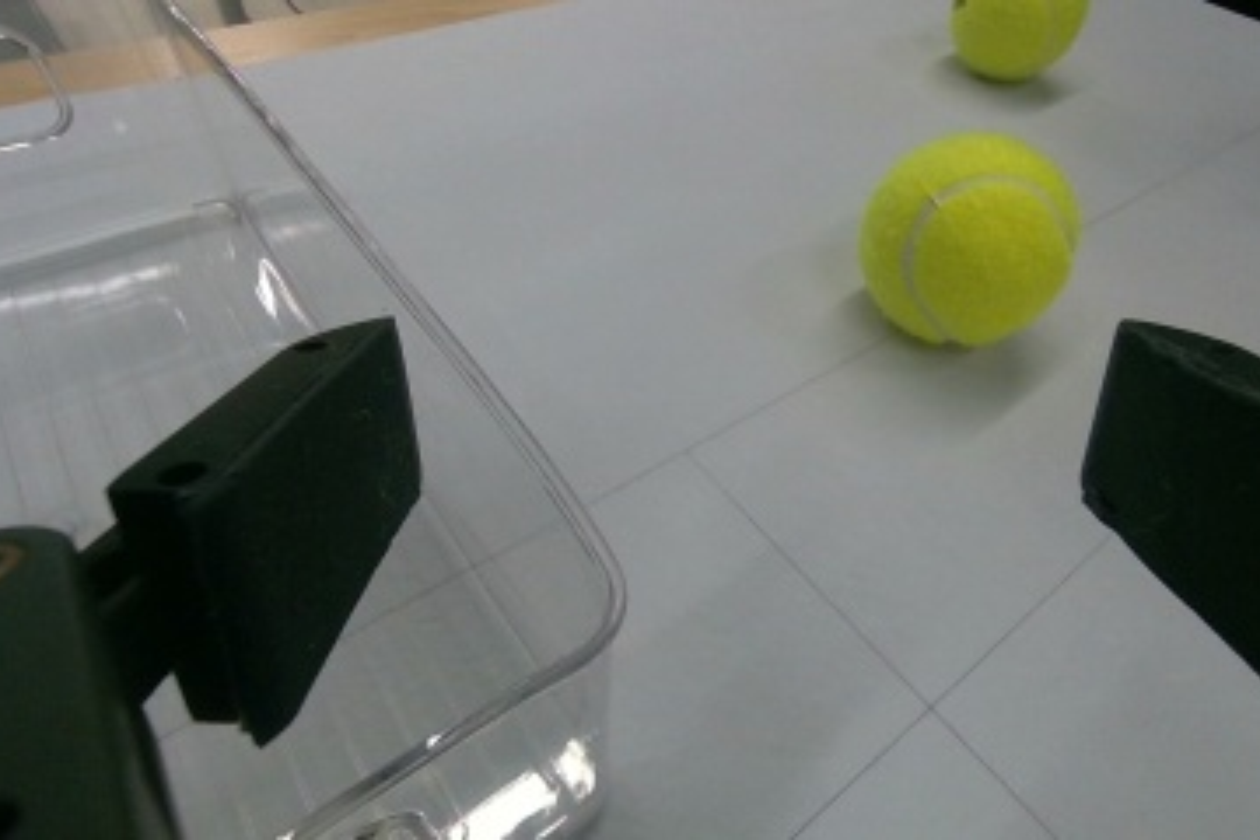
Say someone nudges the tennis ball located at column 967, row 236 straight away from the middle of the picture. Would it slide left or right? -> right
Which way should the wrist camera pan, left or right, to bring the tennis ball to the middle of the image? -> right
